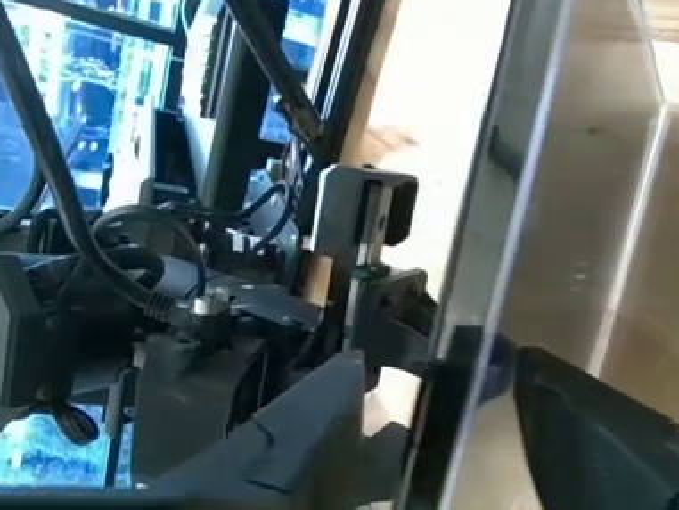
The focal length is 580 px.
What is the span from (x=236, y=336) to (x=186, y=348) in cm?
2.7

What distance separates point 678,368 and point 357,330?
4.32 inches

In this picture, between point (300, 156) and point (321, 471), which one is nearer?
point (321, 471)

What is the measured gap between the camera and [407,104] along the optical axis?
400 millimetres

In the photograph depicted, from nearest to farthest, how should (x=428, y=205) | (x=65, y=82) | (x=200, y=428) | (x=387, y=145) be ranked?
1. (x=200, y=428)
2. (x=428, y=205)
3. (x=387, y=145)
4. (x=65, y=82)

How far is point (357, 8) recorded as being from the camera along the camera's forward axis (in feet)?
1.599

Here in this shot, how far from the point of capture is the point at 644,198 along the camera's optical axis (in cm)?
19.7

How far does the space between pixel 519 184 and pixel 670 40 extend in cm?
15.2

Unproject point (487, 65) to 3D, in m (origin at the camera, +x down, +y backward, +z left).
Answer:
(-0.102, -0.311, -0.080)

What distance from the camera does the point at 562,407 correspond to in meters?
0.080

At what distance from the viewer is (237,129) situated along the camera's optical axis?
0.811 meters

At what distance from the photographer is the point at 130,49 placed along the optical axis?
3.003 m

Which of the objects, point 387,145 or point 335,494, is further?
point 387,145

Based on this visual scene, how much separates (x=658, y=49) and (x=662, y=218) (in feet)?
0.209

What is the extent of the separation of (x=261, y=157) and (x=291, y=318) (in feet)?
2.091

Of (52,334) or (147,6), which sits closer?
(52,334)

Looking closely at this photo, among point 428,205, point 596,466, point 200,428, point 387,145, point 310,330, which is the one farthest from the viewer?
point 387,145

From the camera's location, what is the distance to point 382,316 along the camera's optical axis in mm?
218

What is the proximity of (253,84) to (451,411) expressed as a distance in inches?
29.69

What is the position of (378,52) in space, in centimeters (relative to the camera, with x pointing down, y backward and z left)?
(-16.2, -46.8, -3.2)

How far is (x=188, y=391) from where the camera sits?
0.647ft

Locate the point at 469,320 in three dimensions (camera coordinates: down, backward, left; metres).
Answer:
(0.011, -0.096, -0.022)

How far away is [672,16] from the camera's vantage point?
0.200 meters
